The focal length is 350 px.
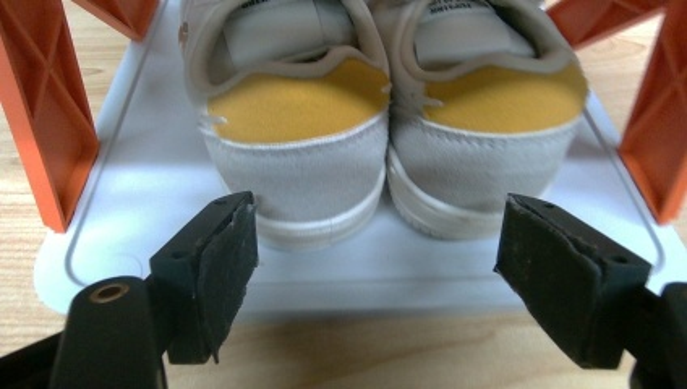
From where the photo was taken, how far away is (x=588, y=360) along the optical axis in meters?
0.07

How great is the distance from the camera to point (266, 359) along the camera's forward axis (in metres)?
0.12

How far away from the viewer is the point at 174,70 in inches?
6.95

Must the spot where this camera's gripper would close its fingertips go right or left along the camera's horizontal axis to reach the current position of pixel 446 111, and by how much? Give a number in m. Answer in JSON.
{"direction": "right", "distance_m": 0.018}

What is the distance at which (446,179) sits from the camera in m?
0.11

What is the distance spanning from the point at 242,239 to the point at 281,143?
0.086 feet

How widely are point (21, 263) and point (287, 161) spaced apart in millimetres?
118

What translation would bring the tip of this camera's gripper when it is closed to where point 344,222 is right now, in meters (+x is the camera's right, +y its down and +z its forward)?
(-0.009, 0.002, 0.006)

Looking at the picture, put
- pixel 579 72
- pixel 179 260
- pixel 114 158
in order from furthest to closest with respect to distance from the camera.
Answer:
pixel 114 158, pixel 579 72, pixel 179 260

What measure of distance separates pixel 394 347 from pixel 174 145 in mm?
123

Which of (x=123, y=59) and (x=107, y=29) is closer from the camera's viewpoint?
(x=123, y=59)

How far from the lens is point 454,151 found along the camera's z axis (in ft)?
0.33

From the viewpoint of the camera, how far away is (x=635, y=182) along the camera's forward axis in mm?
152

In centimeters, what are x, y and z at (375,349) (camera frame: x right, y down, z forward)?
(1.1, 5.4, 12.4)

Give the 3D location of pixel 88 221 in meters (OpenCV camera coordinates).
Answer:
(-0.096, 0.010, 0.131)

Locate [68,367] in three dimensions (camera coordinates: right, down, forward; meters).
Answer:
(-0.036, 0.023, 0.046)

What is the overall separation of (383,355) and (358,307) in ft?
0.07

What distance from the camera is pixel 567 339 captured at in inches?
2.87

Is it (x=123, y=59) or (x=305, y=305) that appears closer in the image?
(x=305, y=305)

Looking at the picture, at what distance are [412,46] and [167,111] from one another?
0.391 ft

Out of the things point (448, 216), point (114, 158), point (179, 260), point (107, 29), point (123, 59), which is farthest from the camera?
point (107, 29)

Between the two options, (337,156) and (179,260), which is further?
(337,156)

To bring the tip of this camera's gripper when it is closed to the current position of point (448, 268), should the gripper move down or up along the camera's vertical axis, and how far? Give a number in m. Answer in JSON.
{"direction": "down", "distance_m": 0.020}

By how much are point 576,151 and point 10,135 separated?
0.26 meters

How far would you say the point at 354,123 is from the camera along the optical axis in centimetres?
9.3

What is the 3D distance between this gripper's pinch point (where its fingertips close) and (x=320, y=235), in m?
0.02

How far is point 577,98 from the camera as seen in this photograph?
9.1 cm
